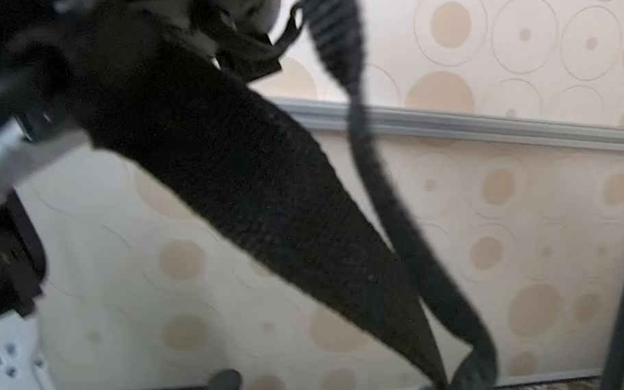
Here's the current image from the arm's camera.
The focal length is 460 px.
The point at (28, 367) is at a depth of 42.6 cm.
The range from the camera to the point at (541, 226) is 70.4 cm.
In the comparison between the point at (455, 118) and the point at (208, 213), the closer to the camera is the point at (208, 213).
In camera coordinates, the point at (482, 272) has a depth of 73.7 cm.
